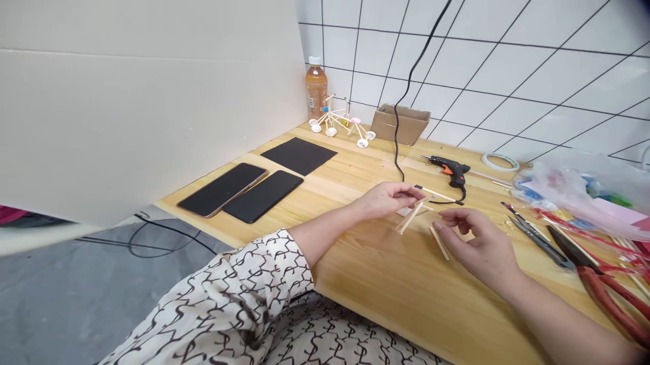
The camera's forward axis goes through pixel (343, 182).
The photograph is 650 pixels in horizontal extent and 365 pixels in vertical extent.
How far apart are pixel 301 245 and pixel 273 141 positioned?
40.9 cm

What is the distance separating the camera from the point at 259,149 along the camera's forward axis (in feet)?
1.444

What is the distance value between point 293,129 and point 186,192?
0.355 metres

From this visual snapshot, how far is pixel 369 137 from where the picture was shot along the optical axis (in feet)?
1.608

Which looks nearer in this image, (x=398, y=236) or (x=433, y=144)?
(x=398, y=236)

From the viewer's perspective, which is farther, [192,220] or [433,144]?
[433,144]

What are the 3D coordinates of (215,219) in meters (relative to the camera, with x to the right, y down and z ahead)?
(-0.231, 0.089, 0.286)

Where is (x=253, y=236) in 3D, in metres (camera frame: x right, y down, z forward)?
(-0.152, 0.122, 0.268)

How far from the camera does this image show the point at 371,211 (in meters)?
0.221

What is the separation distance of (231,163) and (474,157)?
2.195 feet

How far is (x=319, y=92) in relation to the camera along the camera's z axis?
45.0 centimetres

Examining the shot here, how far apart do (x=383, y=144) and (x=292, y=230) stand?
41.4 centimetres

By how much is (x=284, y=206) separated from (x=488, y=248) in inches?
12.49

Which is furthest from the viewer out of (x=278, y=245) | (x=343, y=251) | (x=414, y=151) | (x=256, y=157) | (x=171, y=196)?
(x=414, y=151)

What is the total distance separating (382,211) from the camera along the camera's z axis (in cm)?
22.2

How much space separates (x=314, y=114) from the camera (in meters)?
0.522

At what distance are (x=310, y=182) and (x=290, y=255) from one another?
8.15 inches

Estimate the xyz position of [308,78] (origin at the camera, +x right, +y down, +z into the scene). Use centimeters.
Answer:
(-9.6, -37.5, 43.2)

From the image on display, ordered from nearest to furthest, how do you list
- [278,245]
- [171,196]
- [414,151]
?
1. [278,245]
2. [171,196]
3. [414,151]

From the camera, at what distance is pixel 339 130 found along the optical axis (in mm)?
537

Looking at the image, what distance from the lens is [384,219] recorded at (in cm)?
30.3

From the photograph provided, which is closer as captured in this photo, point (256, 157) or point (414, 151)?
point (256, 157)

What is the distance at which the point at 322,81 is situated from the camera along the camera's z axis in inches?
16.96
